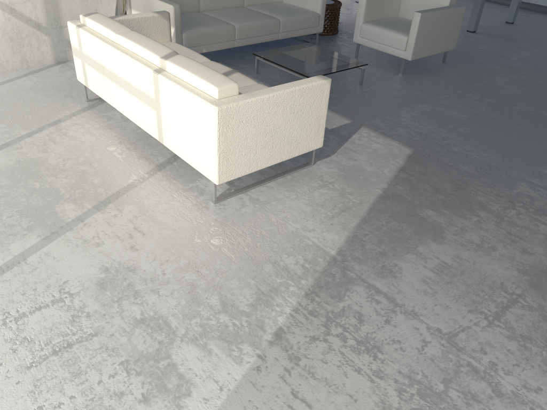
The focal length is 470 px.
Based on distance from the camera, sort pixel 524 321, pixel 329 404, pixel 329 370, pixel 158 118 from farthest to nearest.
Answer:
1. pixel 158 118
2. pixel 524 321
3. pixel 329 370
4. pixel 329 404

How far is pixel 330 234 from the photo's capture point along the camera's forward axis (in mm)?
2466

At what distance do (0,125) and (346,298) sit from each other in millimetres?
2680

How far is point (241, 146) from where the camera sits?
2.48 metres

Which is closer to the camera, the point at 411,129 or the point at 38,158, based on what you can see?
the point at 38,158

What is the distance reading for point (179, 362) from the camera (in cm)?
176

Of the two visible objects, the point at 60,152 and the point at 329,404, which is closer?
the point at 329,404

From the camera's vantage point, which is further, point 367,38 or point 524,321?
point 367,38

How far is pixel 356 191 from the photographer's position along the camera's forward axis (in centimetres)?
283

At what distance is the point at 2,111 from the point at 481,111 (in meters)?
3.78

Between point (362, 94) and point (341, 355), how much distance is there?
2.86 metres

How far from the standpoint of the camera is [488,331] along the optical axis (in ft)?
6.48

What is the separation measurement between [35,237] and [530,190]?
2845mm

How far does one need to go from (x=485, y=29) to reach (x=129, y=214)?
600 cm

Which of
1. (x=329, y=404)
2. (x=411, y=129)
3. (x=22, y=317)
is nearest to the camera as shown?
(x=329, y=404)

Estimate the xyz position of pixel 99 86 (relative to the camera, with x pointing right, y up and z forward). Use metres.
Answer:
(-1.22, 0.83, 3.33)

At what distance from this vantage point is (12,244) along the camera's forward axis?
225 cm

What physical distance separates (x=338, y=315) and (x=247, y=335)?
15.8 inches

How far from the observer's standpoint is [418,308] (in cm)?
206

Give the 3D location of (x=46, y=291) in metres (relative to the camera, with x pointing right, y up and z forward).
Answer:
(-0.97, -0.37, 2.02)

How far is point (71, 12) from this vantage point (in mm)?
4279

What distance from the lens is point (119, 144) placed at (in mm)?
3147

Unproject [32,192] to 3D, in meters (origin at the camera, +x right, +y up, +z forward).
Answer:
(-1.33, 0.07, 2.62)
